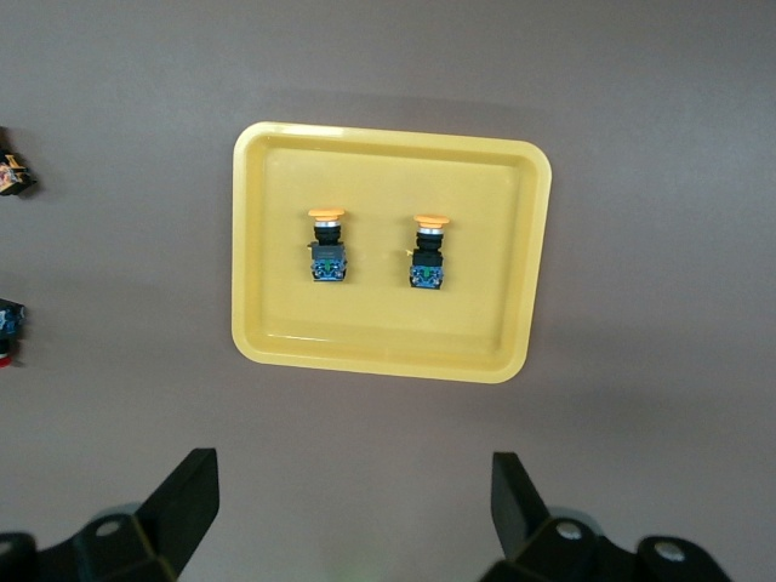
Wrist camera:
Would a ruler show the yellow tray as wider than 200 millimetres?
Yep.
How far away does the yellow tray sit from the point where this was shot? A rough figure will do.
The estimated depth of the yellow tray from the camera is 553 millimetres.
